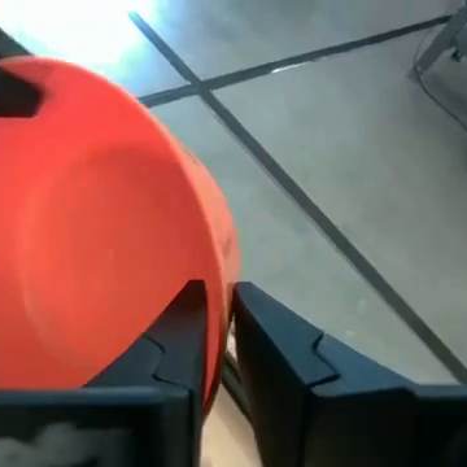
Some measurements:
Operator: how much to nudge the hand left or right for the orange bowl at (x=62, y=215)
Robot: 5cm left.
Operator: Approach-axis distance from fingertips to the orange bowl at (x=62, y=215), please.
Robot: 4cm.
